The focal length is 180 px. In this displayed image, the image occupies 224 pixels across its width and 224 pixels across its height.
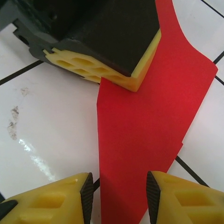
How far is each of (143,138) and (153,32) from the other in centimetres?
7.2

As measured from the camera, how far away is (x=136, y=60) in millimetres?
92

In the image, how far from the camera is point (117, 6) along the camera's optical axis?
0.078 meters

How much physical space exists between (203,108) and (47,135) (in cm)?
13.2

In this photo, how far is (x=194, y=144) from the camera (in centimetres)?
14.5

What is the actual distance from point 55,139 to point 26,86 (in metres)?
0.047

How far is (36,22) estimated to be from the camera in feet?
0.214

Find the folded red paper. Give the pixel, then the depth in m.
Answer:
(149, 121), 0.140 m

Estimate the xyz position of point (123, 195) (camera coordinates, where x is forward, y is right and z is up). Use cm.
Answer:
(11.6, 0.8, -5.3)

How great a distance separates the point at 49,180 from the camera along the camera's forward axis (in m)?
0.114

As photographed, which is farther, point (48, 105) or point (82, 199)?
point (48, 105)

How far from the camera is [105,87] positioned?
130mm

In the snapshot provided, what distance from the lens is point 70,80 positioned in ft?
0.483

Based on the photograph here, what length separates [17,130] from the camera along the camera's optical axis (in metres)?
0.123

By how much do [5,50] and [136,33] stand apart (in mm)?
113

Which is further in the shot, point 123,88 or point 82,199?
point 123,88

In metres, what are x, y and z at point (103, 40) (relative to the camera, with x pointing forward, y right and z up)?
(0.076, -0.003, 0.029)

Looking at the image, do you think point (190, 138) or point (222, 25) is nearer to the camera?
point (190, 138)
